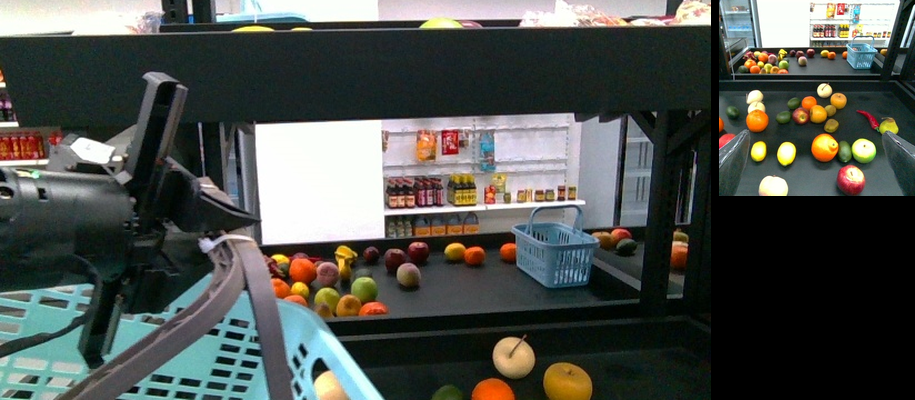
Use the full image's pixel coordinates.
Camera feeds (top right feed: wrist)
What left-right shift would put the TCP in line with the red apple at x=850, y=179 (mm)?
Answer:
Right by 133 mm
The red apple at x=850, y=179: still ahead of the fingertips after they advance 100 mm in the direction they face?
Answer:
Yes
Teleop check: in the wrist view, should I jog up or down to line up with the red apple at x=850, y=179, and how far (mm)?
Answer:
Down by 363 mm
